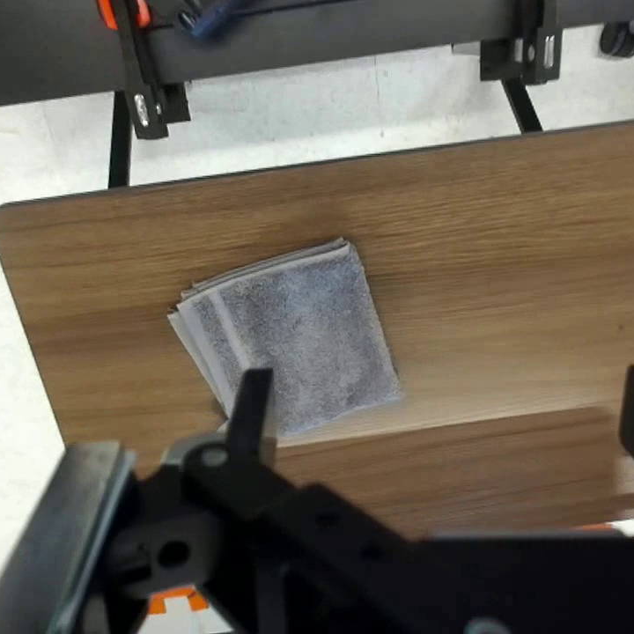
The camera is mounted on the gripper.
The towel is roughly 0.178 m across.
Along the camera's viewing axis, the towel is 0.585 m out.
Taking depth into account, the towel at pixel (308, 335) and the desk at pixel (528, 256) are 0.215 m apart.
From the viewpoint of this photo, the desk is 0.594 m away.
